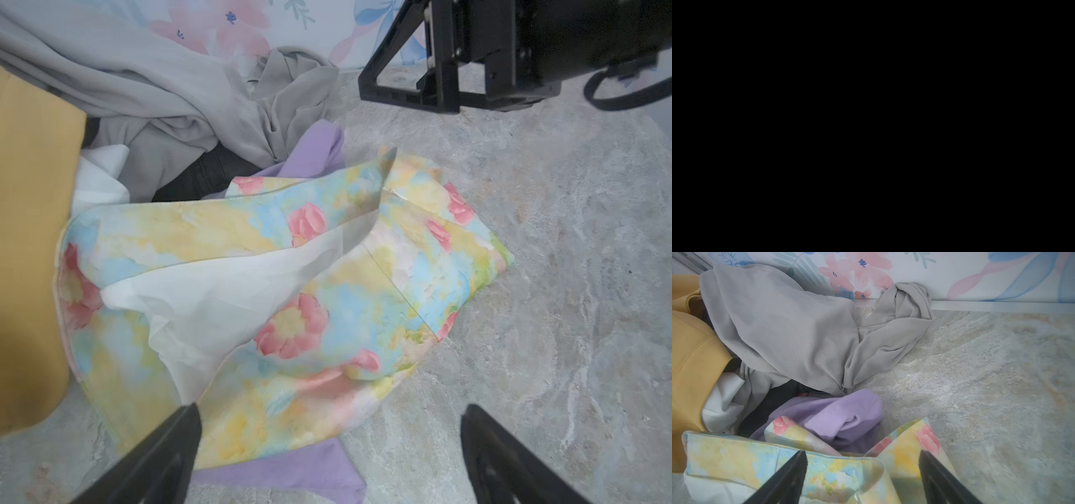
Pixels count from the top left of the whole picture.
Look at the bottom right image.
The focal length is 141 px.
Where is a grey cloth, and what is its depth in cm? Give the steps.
Pixel: (785, 335)
Endpoints: (710, 319), (914, 344)
Size in the image = √((914 - 710)² + (344 - 319)²) = 206 px
True size ≈ 29.8 cm
Distance from the camera = focal length × true size / size in the image = 141 × 29.8 / 206 = 20.4 cm
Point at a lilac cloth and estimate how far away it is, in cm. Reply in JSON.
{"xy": [842, 413], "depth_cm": 15.8}
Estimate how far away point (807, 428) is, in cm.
18.0
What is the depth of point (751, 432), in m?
0.24
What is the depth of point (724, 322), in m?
0.20
